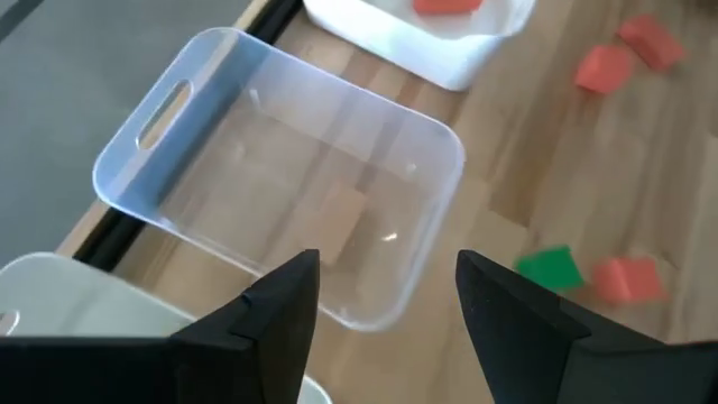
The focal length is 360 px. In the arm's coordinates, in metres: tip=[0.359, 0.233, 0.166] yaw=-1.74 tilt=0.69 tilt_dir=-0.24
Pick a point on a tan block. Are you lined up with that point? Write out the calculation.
Tan block: at (336, 219)
Going straight down, the gripper lands at: (362, 307)
Error right in the picture ≈ -0.021 m
Error up in the picture ≈ 0.063 m
Picture right, in the arm's axes = (cos(yaw), sin(yaw)) = (cos(-1.74), sin(-1.74)) = (-0.168, -0.986)
Picture up, in the arm's axes = (-sin(yaw), cos(yaw)) = (0.986, -0.168)
Move = error right × picture right + error up × picture up = -0.021 × (-0.168, -0.986) + 0.063 × (0.986, -0.168) = (0.066, 0.010) m
New position = tip + move = (0.359, 0.233) + (0.066, 0.010) = (0.425, 0.243) m
Distance to move = √(0.066² + 0.010²) = 0.067 m
Lined up (within 0.02 m)? 0.067 ≥ 0.02, so no
